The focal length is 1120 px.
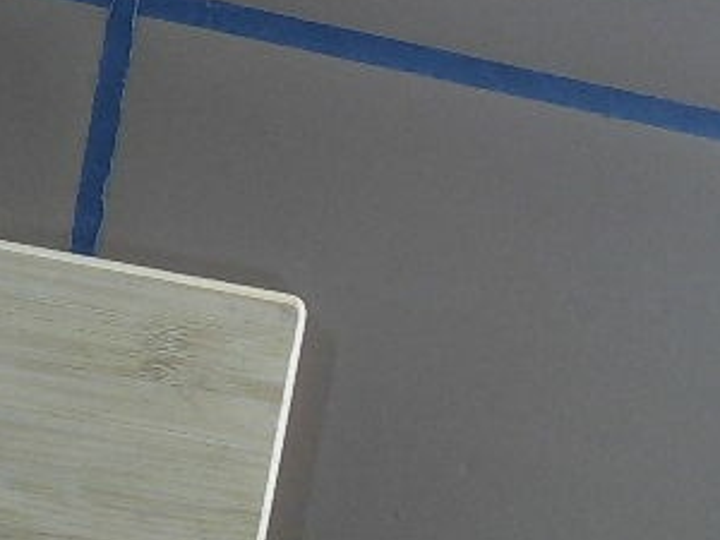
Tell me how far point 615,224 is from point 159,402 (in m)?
0.168

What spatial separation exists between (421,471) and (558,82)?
0.467 feet

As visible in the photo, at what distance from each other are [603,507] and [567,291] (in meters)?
0.079

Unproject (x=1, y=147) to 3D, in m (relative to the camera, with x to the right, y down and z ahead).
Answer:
(-0.116, -0.039, 0.369)

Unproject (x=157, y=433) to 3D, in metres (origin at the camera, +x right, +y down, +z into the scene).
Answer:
(-0.067, 0.054, 0.369)

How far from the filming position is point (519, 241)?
0.387 metres

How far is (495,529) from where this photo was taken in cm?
38.8

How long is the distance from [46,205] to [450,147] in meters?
0.135

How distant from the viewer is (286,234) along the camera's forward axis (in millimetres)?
379

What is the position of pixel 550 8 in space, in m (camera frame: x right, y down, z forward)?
(0.065, -0.089, 0.386)

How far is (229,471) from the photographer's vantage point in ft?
1.222

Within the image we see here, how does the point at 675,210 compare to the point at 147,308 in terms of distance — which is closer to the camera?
the point at 147,308

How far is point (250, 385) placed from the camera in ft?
1.221

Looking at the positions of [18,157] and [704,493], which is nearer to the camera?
[18,157]

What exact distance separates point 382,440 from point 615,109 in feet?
0.461

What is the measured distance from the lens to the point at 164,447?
370 millimetres

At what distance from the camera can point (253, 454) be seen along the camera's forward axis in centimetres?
37.3

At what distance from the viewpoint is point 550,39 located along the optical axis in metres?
0.386

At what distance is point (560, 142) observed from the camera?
387 mm

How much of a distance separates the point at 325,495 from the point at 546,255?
113 millimetres
